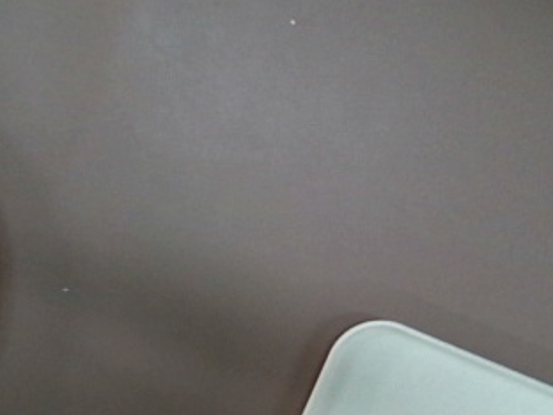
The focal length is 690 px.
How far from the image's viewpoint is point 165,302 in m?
0.44

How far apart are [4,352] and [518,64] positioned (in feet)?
1.23

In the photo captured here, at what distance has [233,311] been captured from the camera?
1.455 feet

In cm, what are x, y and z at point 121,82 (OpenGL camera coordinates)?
(-9.9, 7.9, -43.5)

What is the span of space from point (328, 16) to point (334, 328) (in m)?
0.20

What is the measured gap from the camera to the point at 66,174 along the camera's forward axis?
0.43 meters

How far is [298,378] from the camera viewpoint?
44.7 centimetres

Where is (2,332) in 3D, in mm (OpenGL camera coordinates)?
(-182, -83, -436)

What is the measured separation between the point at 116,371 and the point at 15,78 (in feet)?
0.66

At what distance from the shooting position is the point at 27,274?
1.430 ft

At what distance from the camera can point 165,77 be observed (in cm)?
43.7

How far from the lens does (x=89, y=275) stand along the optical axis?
438 mm

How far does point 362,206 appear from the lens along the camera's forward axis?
0.45 m

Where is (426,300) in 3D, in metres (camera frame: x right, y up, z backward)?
(0.095, -0.060, -0.449)

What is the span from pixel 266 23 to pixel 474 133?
14.6cm

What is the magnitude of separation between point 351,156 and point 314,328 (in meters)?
0.11

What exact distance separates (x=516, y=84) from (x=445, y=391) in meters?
0.20

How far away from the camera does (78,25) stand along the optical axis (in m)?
0.43
